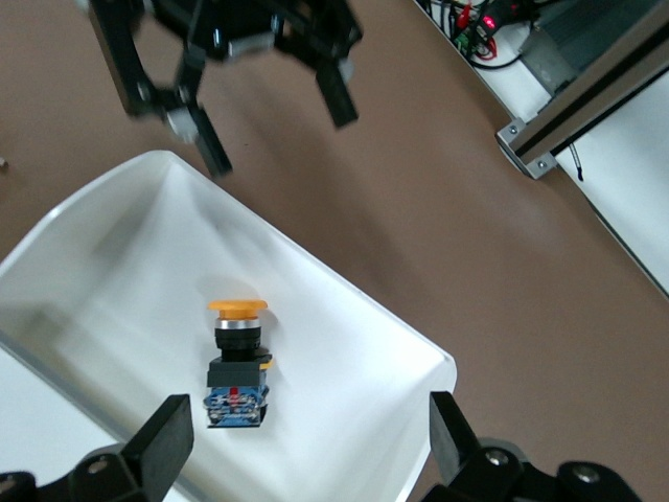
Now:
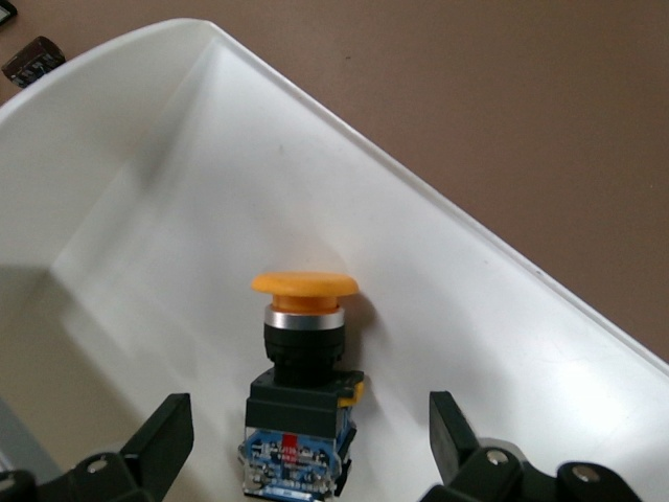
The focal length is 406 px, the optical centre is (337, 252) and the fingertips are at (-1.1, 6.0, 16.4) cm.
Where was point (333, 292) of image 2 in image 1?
[256, 307]
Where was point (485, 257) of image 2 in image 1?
[336, 287]
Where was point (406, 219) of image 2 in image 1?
[292, 266]
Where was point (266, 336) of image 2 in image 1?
[216, 334]
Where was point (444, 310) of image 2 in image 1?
[315, 315]
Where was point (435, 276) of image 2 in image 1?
[309, 297]
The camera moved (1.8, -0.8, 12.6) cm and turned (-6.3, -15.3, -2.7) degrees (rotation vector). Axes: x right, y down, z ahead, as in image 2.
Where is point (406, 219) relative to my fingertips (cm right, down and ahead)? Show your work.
Match in image 1: (292, 266)
Lens distortion: small
With the camera's turn undone = (292, 266) rotated by (6.3, 15.3, 2.7) degrees = (402, 221)
Shift in x = 402 - 406 = -4 px, too small to triangulate
Depth by eye ≈ 15.7 cm
Right of the camera = (x - centre x) * depth / focal length = (406 - 337) * 15.7 / 406 = 2.7 cm
Down from the camera = (y - centre y) * depth / focal length = (219 - 252) * 15.7 / 406 = -1.3 cm
From the fingertips = (right, down, depth) - fingertips = (2.7, -1.3, 15.7) - (-1.1, 6.0, 16.4) = (3.8, -7.3, -0.7) cm
Would closing now pinch that exact spot? no
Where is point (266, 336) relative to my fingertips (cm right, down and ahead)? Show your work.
Match in image 1: (216, 334)
Lens distortion: small
With the camera's turn undone = (216, 334) rotated by (6.3, 15.3, 2.7) degrees = (326, 283)
Shift in x = 326 - 266 = 60 px
Pixels from centre = 326 - 337 = -11 px
Depth = (focal length * move right - pixels from centre * move ahead) / shift = (406 * 1.8 - (-11) * 12.6) / 60 = (730.8 - (-138.6)) / 60 = 869.4 / 60 = 14.5 cm
Right of the camera = (x - centre x) * depth / focal length = (266 - 337) * 14.5 / 406 = -2.5 cm
Down from the camera = (y - centre y) * depth / focal length = (336 - 252) * 14.5 / 406 = 3.0 cm
From the fingertips = (right, down, depth) - fingertips = (-2.5, 3.0, 14.5) - (-1.1, 6.0, 16.4) = (-1.4, -3.0, -1.9) cm
Would closing now pinch that exact spot? no
